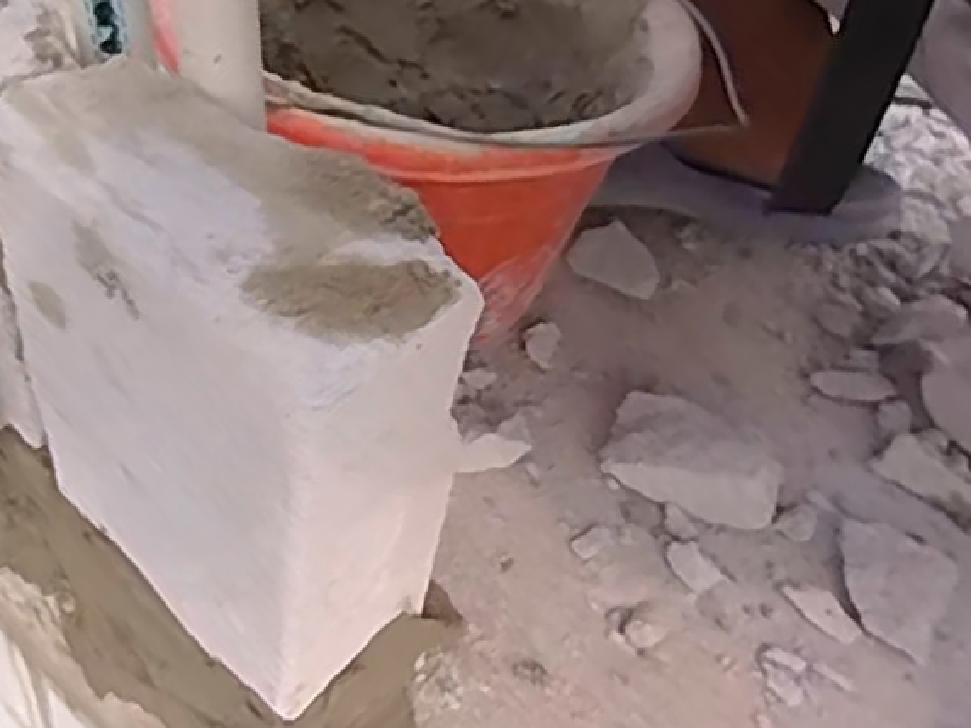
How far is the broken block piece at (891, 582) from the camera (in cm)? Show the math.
Edges: (838, 535), (954, 593)
Physical size ≈ 5.6 cm
Size in pixels = √((954 - 838)² + (593 - 535)²) = 130 px
Focal length ≈ 1040 px
Depth = focal length · physical size / size in pixels = 1040 · 5.6 / 130 = 44.8 cm
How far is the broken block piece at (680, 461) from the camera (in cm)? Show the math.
Edges: (611, 426), (780, 494)
Physical size ≈ 8.2 cm
Size in pixels = √((780 - 611)² + (494 - 426)²) = 182 px
Depth = focal length · physical size / size in pixels = 1040 · 8.2 / 182 = 46.9 cm
